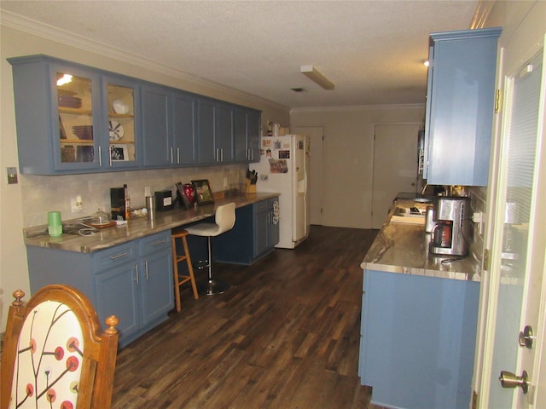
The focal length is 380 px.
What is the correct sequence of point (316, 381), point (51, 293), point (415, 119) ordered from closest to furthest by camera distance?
point (51, 293)
point (316, 381)
point (415, 119)

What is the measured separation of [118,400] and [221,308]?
1.47 meters

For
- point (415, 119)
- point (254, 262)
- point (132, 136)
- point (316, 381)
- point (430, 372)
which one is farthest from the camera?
point (415, 119)

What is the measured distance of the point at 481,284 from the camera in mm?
1962

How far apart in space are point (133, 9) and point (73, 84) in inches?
30.9

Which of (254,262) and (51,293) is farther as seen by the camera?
(254,262)

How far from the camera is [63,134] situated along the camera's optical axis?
2.75 m

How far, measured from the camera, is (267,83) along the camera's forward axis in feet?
16.1

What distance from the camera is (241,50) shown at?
132 inches

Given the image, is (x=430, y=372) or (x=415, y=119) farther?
(x=415, y=119)

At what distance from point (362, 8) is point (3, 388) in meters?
2.63

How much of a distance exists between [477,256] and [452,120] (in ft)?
2.65

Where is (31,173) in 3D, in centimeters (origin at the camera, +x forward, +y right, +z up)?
(270, -171, 22)

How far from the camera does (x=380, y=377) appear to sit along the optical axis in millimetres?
2293

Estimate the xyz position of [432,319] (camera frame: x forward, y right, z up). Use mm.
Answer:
(2156, 903, -648)

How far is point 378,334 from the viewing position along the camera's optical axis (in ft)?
7.47

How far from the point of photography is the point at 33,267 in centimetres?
277

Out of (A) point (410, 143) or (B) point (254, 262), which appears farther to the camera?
(A) point (410, 143)

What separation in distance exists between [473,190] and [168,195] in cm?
293

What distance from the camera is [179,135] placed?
3959 millimetres

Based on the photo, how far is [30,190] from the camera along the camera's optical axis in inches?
110

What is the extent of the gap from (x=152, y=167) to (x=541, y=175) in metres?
3.18

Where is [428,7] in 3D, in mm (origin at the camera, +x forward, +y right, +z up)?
(2408, 982, 1245)
